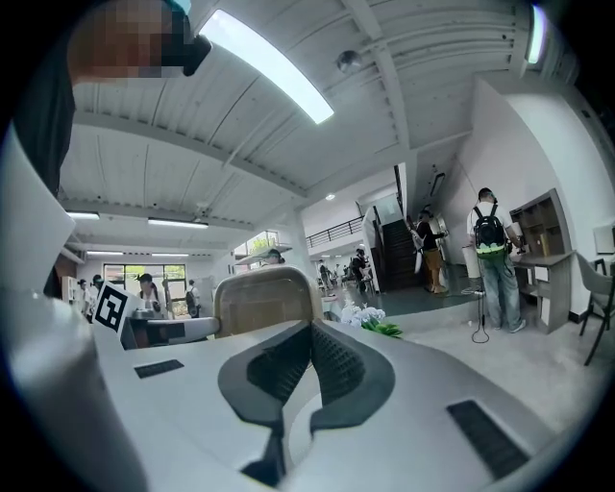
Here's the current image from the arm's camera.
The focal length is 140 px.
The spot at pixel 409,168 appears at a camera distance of 2.23 m.
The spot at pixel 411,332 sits 1.72 m from the camera.
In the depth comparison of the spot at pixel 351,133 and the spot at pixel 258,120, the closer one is the spot at pixel 258,120.
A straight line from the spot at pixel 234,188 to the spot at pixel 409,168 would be 3.28 m long.
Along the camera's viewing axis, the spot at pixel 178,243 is 3.67 m out.
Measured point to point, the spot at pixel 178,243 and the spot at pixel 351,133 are 5.32 m apart.
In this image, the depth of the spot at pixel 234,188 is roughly 2.41 m.
